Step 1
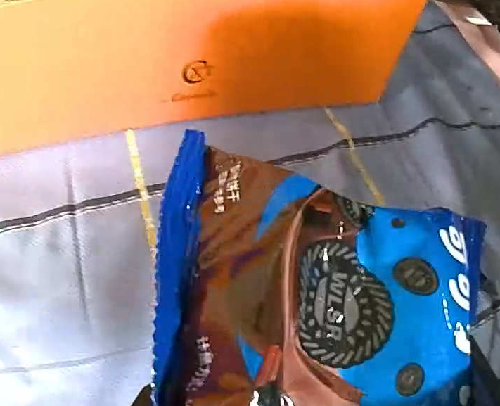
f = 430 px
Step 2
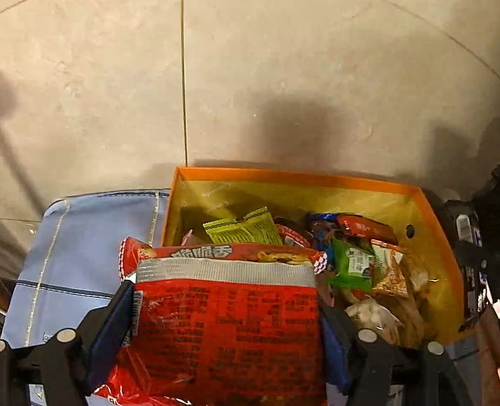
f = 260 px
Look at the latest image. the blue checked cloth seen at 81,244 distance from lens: 31.7 centimeters
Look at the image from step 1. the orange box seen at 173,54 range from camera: 26.1 centimeters
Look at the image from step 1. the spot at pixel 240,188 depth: 11.0 centimeters
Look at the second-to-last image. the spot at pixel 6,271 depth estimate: 22.9 centimeters
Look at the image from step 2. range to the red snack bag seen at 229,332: 8.8 centimeters
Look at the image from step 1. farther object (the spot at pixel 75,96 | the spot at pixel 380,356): The spot at pixel 75,96
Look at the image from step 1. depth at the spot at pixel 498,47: 46.2 centimeters
